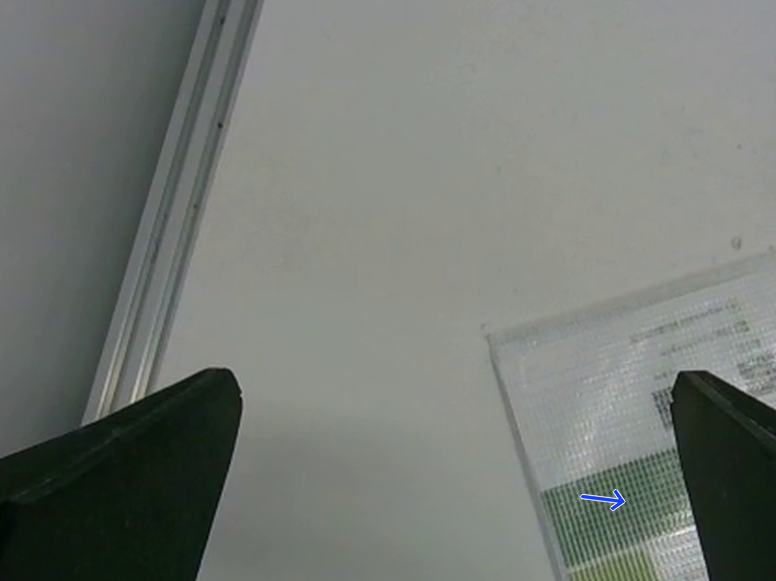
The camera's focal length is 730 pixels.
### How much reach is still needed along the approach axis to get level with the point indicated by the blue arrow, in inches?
about 2.7 inches

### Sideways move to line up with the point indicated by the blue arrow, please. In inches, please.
right by 2.9 inches

